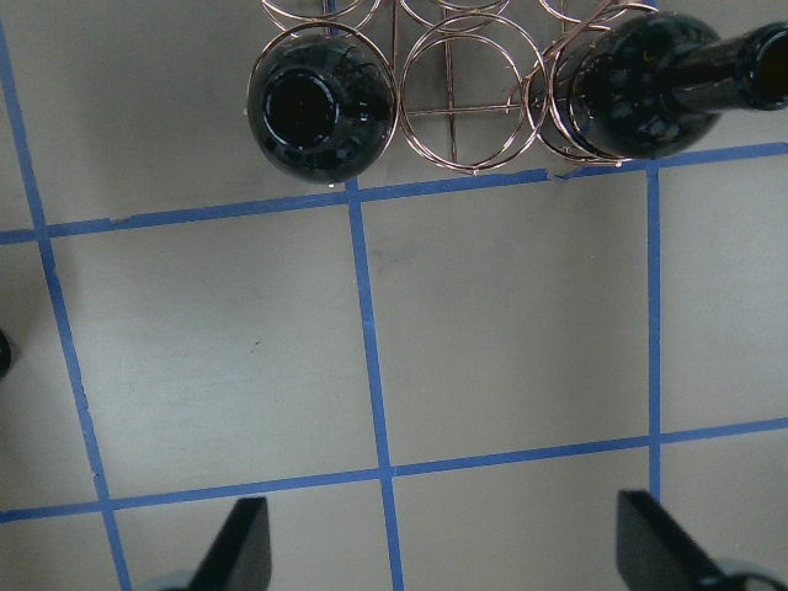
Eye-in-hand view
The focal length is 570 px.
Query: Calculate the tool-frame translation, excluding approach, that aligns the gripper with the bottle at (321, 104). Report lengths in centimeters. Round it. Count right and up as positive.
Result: -4, 12
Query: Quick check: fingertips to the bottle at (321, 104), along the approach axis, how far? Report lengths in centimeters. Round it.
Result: 4
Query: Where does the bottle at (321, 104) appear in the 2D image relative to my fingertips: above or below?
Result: above
